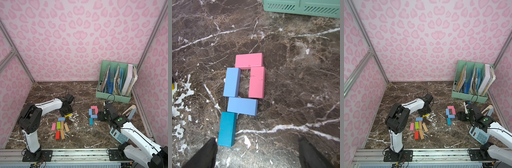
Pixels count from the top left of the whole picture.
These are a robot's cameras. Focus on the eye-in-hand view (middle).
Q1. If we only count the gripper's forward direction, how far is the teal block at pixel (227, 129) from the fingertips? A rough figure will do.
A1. 3 in ahead.

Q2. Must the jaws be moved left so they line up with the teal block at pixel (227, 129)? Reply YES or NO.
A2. YES

